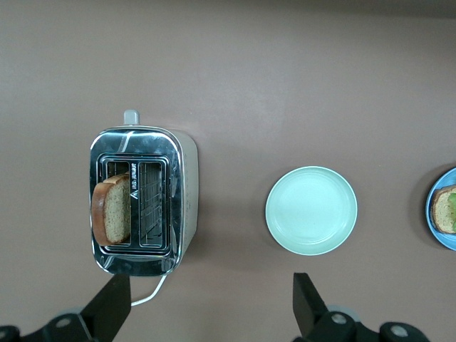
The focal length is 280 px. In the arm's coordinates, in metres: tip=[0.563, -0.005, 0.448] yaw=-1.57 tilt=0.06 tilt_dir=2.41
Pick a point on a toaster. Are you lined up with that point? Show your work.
Toaster: at (159, 157)
Going straight down, the gripper lands at: (234, 174)
Gap right in the image ≈ -0.111 m
Gap up in the image ≈ 0.054 m
Image right, in the arm's axes = (cos(yaw), sin(yaw)) = (cos(-1.57), sin(-1.57)) = (0.001, -1.000)
Image up, in the arm's axes = (-sin(yaw), cos(yaw)) = (1.000, 0.001)
Move = gap right × image right + gap up × image up = -0.111 × (0.001, -1.000) + 0.054 × (1.000, 0.001) = (0.054, 0.111) m
New position = tip + move = (0.563, -0.005) + (0.054, 0.111) = (0.617, 0.106) m
Length of the move = √(0.054² + 0.111²) = 0.123 m
Lined up (within 0.02 m)? 0.123 ≥ 0.02, so no
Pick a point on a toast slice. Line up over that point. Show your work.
Toast slice: at (110, 209)
Going straight down, the gripper lands at: (234, 174)
Gap right in the image ≈ -0.181 m
Gap up in the image ≈ -0.022 m
Image right, in the arm's axes = (cos(yaw), sin(yaw)) = (cos(-1.57), sin(-1.57)) = (0.001, -1.000)
Image up, in the arm's axes = (-sin(yaw), cos(yaw)) = (1.000, 0.001)
Move = gap right × image right + gap up × image up = -0.181 × (0.001, -1.000) + (-0.022) × (1.000, 0.001) = (-0.022, 0.181) m
New position = tip + move = (0.563, -0.005) + (-0.022, 0.181) = (0.541, 0.176) m
Length of the move = √((-0.022)² + 0.181²) = 0.182 m
Lined up before the move (within 0.02 m)? 0.182 ≥ 0.02, so no
